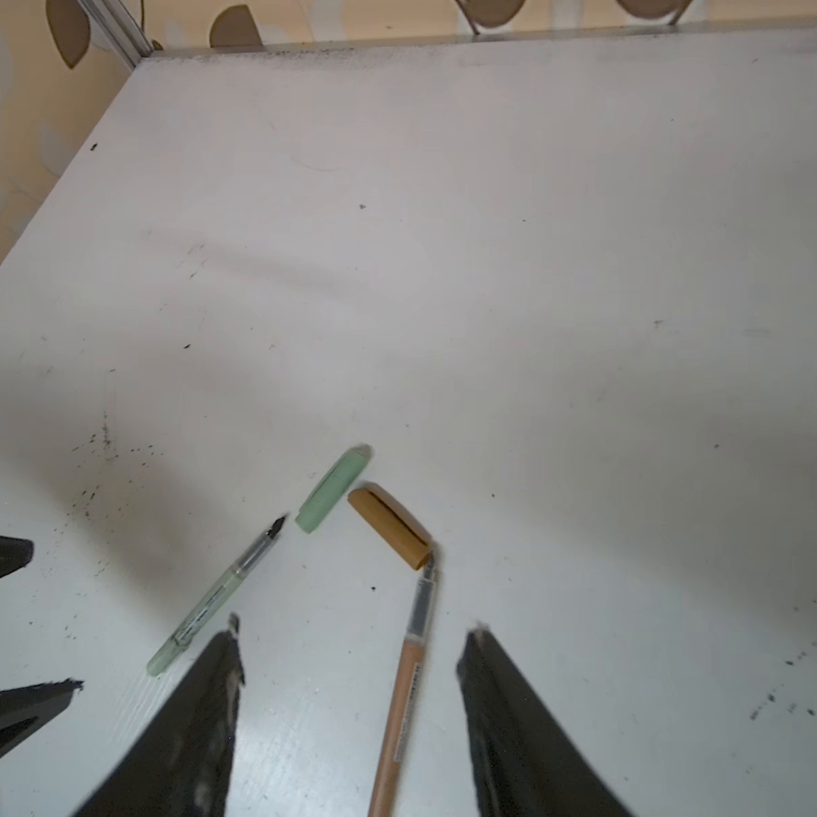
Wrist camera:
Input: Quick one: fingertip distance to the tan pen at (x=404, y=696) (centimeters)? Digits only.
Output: 17.1
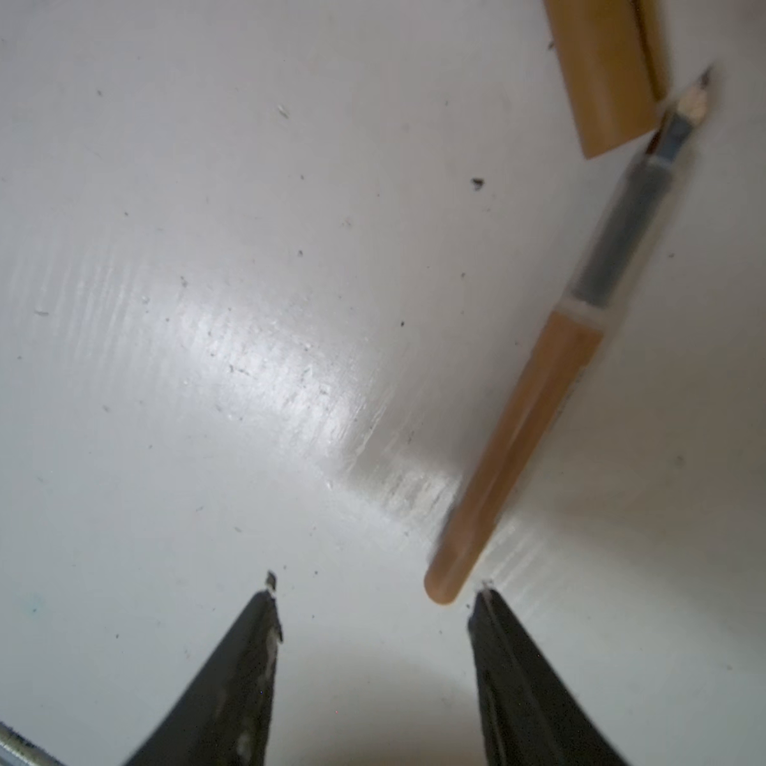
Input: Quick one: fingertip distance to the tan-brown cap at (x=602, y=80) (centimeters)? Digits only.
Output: 11.0
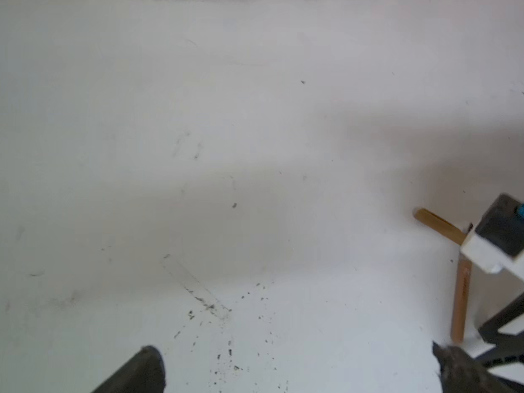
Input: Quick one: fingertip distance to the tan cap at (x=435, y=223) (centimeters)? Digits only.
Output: 26.7
